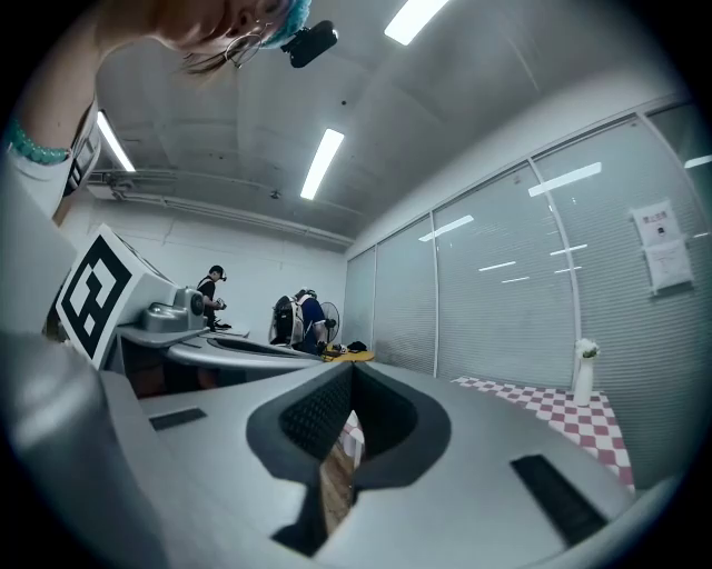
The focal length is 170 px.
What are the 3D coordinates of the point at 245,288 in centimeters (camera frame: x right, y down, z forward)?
(-205.2, 14.9, 272.0)

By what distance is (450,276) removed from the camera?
1.428m

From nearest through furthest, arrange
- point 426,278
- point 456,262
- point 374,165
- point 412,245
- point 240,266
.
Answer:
point 456,262 < point 426,278 < point 412,245 < point 374,165 < point 240,266

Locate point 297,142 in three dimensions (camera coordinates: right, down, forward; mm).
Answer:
(-951, -2169, 2120)

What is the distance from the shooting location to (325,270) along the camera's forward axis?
3.416 m

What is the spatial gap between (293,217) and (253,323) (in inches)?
90.15

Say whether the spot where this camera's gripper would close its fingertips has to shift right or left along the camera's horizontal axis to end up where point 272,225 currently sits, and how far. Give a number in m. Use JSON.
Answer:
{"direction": "left", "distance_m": 1.547}

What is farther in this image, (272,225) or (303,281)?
(303,281)

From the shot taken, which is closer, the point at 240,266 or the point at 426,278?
the point at 426,278

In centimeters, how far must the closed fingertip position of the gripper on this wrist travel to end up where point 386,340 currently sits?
210.9

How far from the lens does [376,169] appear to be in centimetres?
254.9

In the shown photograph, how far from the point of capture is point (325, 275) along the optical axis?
3397 millimetres

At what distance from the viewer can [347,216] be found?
3532 mm

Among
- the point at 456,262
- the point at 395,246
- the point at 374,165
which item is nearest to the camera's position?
the point at 456,262

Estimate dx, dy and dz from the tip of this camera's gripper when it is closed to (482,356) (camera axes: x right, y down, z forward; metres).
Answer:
(0.941, 0.519, 0.922)

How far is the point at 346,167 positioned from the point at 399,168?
0.907m

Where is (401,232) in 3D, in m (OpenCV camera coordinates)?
(0.574, -0.634, 2.154)

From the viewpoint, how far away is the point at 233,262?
2698 mm

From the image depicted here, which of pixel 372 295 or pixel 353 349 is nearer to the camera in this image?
pixel 353 349

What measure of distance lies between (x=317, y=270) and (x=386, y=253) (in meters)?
1.587

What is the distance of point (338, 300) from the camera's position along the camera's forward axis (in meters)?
3.391

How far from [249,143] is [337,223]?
7.795ft

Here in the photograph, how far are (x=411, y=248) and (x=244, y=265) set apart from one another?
289.0 cm

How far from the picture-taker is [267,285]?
9.515ft

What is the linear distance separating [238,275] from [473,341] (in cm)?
353.0

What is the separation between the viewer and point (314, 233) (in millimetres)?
3093

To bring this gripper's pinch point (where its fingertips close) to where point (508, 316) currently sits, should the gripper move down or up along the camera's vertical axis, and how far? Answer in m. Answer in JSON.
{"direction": "down", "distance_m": 0.198}
